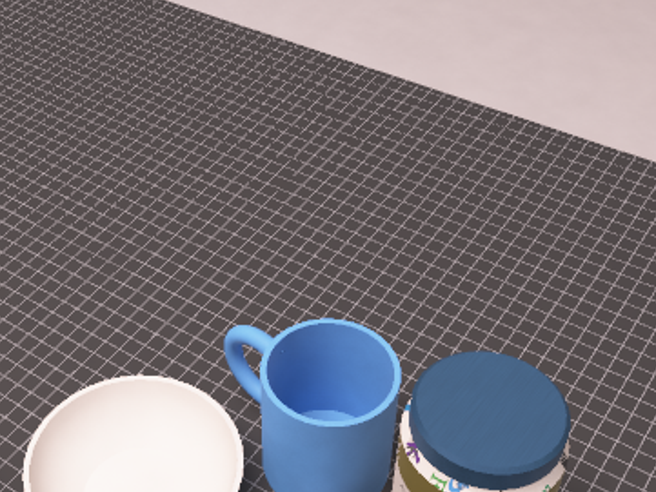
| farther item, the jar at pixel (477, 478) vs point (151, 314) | Point (151, 314) |
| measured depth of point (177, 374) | 58.8 centimetres |
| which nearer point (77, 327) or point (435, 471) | Point (435, 471) |
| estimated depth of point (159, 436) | 54.7 centimetres |
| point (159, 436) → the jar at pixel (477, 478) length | 19.7 centimetres |
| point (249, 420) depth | 56.7 centimetres |
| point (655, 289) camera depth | 65.1 centimetres |
